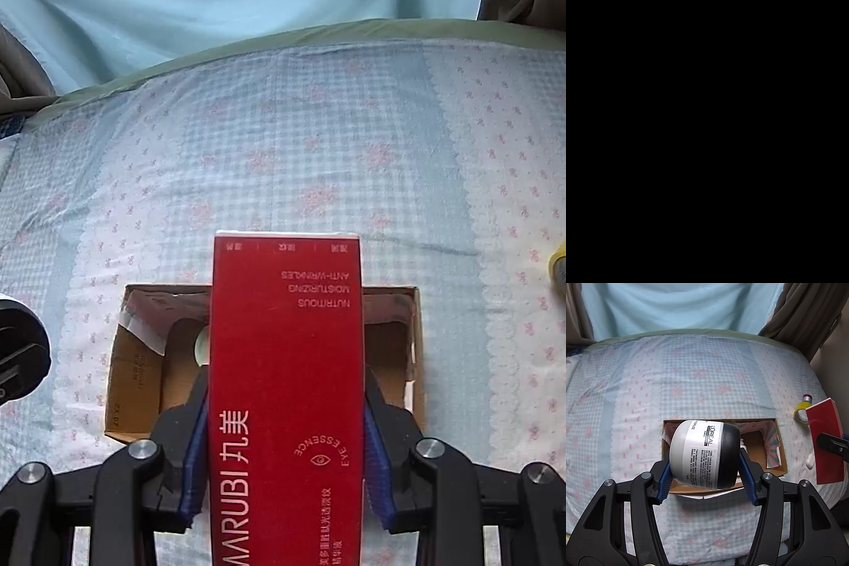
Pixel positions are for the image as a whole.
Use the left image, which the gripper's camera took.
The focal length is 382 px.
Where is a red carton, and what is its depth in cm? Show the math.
Position in the image: (286, 414)
Endpoints: (207, 411), (364, 411)
Size in pixels = 364 - 207 = 157 px
Real size: about 3.8 cm
Depth = focal length * real size / size in pixels = 382 * 3.8 / 157 = 9.2 cm
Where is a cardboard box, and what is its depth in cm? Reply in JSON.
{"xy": [414, 346], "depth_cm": 31.0}
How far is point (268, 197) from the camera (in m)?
0.51
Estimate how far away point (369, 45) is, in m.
0.56
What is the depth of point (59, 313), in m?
0.54
